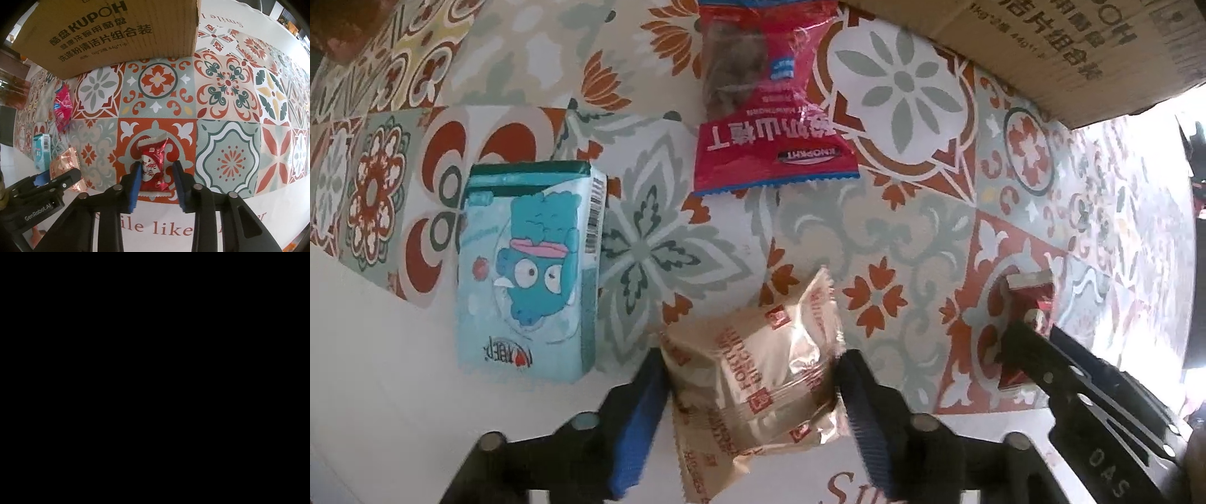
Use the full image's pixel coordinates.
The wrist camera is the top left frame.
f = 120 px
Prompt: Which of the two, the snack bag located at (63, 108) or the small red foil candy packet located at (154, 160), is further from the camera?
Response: the snack bag

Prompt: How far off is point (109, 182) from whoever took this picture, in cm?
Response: around 13.8 centimeters

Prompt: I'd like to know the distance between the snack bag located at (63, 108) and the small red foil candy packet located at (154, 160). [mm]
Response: around 158 millimeters

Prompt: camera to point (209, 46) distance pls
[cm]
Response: around 13.3 centimeters

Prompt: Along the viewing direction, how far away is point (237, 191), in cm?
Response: around 11.2 centimeters

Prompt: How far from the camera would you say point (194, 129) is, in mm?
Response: around 128 millimeters

